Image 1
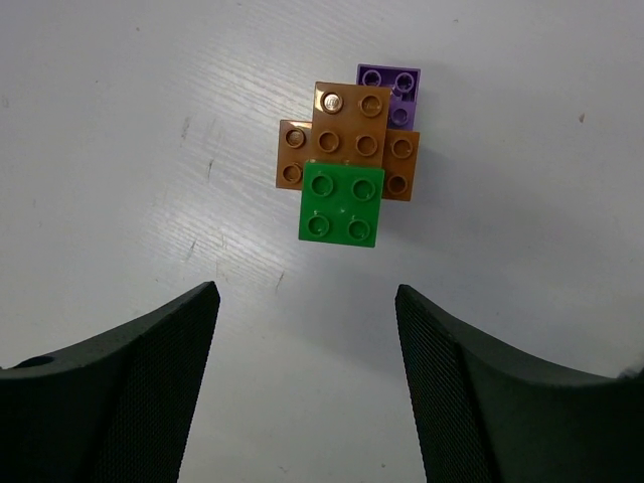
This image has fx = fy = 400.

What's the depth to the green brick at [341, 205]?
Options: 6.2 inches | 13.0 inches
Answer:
6.2 inches
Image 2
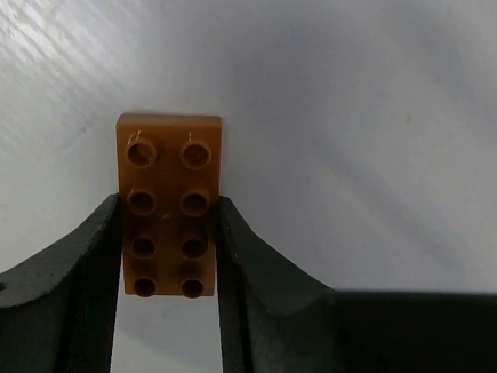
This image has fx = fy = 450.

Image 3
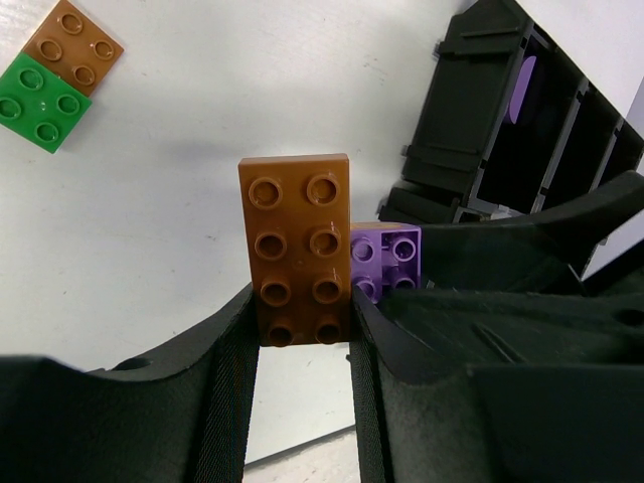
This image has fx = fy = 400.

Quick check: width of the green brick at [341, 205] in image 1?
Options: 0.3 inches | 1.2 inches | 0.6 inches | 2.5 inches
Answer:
1.2 inches
